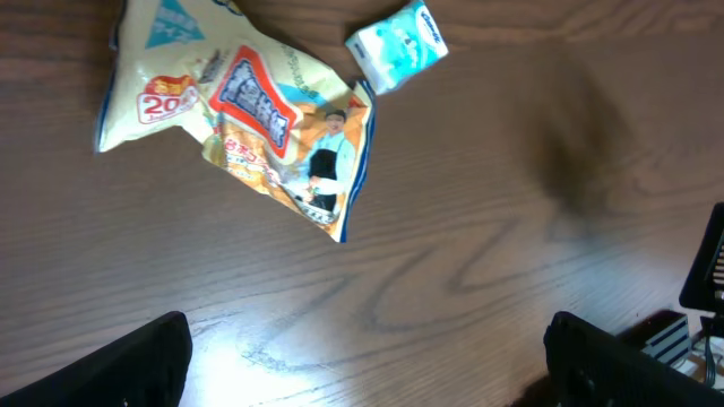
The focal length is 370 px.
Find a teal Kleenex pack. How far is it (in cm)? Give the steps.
Pixel: (396, 46)
Edge pixels: (362, 68), (435, 23)
Size in pixels = sqrt((435 - 362)^2 + (68 - 23)^2) = 86 px
True size ≈ 7.3 cm
Depth = focal length * true size / size in pixels = 370 * 7.3 / 86 = 31.4 cm
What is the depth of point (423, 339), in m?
0.349
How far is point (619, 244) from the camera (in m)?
0.470
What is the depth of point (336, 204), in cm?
26.5
